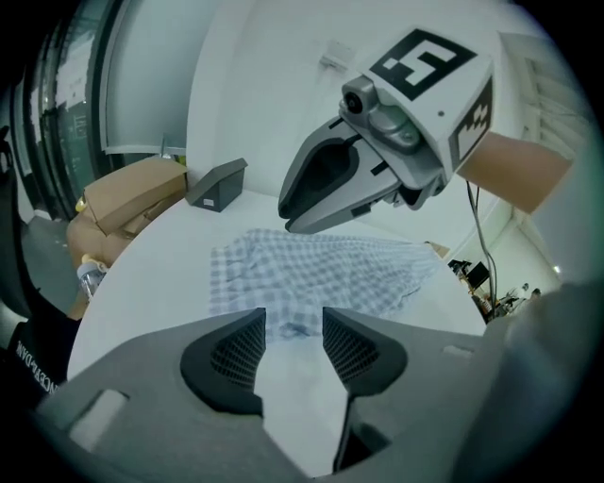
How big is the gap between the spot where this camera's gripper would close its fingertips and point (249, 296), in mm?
121

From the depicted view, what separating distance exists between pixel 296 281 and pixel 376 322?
0.594ft

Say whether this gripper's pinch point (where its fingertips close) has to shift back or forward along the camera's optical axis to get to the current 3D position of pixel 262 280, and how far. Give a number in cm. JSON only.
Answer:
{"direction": "forward", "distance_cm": 11.3}

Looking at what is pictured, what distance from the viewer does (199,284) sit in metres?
0.181

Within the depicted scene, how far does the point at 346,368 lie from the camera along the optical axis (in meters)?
0.064

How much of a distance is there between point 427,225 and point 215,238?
3.814 feet

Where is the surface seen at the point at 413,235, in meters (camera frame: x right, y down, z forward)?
(0.776, -0.029, 0.818)

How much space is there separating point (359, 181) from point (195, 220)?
0.327 metres

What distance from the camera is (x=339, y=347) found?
74 mm

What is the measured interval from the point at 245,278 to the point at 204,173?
1.332 ft

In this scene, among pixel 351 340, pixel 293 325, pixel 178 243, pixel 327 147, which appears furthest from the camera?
pixel 178 243

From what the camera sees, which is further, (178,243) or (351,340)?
(178,243)

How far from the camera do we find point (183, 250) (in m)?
0.212

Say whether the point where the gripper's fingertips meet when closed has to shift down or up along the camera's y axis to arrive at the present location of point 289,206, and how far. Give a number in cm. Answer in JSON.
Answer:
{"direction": "up", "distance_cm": 8.7}

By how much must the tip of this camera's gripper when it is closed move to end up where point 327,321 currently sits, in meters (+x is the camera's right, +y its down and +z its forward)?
(0.012, 0.005, -0.017)

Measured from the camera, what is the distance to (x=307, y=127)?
37.7 centimetres

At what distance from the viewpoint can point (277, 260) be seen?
0.266 meters

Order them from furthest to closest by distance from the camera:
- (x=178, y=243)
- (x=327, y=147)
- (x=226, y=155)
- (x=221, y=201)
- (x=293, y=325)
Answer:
(x=226, y=155) > (x=221, y=201) > (x=178, y=243) > (x=293, y=325) > (x=327, y=147)

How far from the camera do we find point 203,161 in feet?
1.228

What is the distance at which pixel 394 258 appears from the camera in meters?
0.406

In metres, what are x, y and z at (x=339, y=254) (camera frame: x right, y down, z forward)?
(0.097, 0.036, 0.339)

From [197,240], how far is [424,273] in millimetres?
646

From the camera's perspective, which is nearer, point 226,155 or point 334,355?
point 334,355

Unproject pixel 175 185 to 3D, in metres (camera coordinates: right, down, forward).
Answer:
(-0.336, -0.147, 0.300)

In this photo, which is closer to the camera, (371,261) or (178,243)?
(178,243)

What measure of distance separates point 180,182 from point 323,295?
0.459 meters

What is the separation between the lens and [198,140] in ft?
1.073
